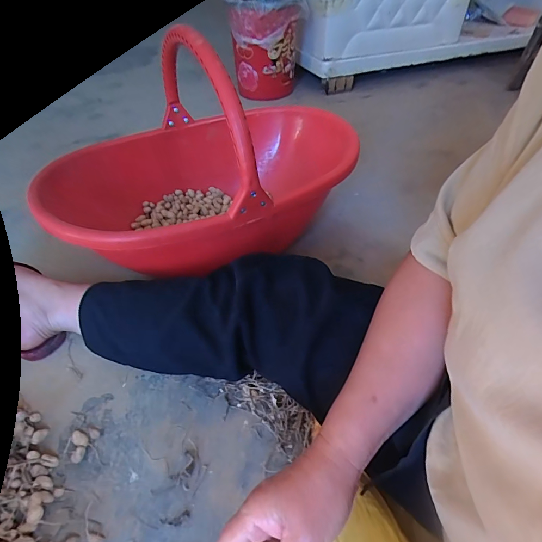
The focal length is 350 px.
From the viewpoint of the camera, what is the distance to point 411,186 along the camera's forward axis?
0.856 meters

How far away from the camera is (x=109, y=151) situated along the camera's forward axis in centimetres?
62.9

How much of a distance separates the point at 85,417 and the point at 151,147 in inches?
19.22

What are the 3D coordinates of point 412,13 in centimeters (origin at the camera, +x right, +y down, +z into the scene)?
(48.3, -88.2, 121.0)

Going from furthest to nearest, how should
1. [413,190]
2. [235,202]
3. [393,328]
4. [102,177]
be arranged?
[413,190] > [102,177] > [235,202] > [393,328]

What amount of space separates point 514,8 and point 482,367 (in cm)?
192.8

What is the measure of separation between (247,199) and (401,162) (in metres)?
0.624

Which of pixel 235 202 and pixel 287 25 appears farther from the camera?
pixel 287 25

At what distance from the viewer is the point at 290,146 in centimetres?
72.5

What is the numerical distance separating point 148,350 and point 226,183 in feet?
1.458

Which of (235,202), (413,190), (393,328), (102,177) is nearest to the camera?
(393,328)

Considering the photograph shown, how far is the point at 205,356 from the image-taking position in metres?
0.413

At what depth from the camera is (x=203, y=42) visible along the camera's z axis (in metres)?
0.432

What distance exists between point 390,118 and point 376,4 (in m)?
0.365

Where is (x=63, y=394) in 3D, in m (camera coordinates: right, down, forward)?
(-0.280, 0.167, 0.477)

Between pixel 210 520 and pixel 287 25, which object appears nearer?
pixel 210 520

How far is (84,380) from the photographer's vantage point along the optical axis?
497mm

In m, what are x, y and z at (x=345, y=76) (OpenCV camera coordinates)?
(0.269, -0.700, 1.272)

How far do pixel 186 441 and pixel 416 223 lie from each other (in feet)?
1.925

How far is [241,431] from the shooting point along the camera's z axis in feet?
1.443

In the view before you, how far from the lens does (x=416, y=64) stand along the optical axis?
136.3cm

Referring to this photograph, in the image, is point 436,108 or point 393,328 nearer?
point 393,328

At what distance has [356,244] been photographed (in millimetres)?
679
